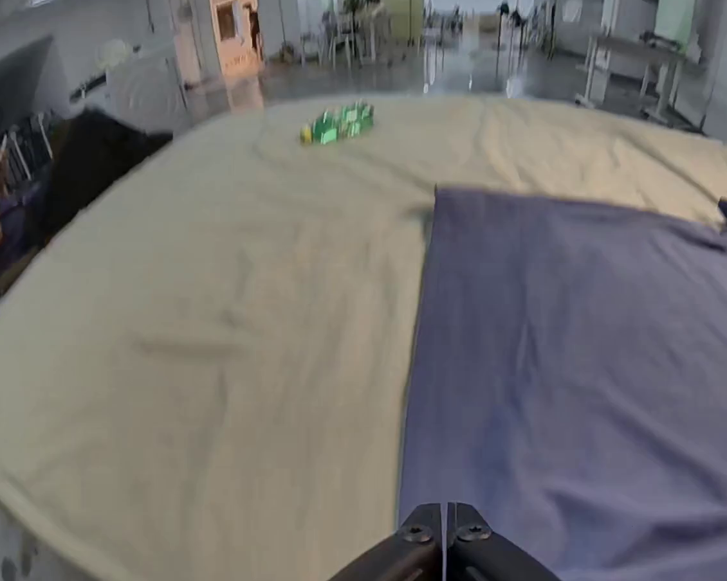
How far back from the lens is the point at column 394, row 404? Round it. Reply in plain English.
It's about 25 centimeters away.
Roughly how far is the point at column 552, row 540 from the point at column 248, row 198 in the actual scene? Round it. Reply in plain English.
Approximately 56 centimeters.
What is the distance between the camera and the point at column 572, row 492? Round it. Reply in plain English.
That's 18 centimeters.
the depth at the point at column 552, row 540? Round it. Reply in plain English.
Maybe 16 centimeters.
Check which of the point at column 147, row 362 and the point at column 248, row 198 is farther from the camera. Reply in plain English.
The point at column 248, row 198 is deeper.
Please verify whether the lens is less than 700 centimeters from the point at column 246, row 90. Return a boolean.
true
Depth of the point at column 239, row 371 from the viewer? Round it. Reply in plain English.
About 29 centimeters from the camera.
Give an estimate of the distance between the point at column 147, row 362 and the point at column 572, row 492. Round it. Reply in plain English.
It's about 38 centimeters.
